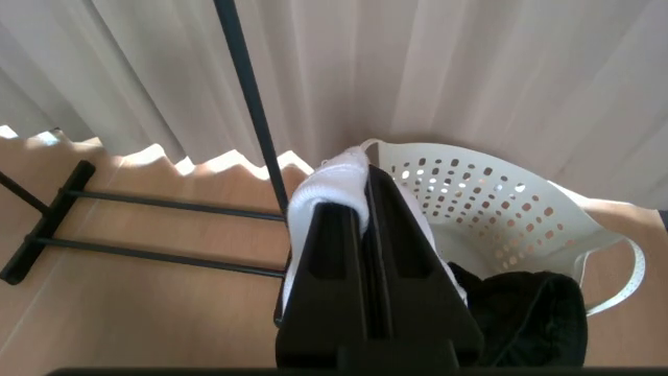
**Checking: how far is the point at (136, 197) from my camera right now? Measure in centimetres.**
109.4 centimetres or so.

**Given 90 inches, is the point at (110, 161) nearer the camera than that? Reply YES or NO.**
YES

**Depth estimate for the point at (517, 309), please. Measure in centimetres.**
I'd estimate 49.7 centimetres.

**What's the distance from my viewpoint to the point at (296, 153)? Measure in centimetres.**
108.7 centimetres from the camera.

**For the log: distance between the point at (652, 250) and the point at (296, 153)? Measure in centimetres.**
roughly 105.5 centimetres

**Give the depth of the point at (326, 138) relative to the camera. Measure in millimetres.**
About 949 millimetres from the camera.

